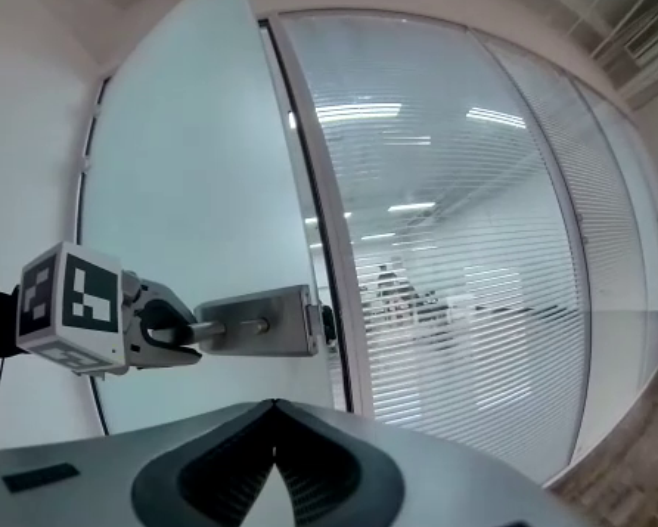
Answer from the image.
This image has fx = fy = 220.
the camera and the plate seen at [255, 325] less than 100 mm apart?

nope

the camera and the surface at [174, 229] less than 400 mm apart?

nope

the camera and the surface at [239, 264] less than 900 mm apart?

yep

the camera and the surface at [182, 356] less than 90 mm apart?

nope

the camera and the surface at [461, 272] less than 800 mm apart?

yep

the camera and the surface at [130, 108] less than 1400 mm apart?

yep

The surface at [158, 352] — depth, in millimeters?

185

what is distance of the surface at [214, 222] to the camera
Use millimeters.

597

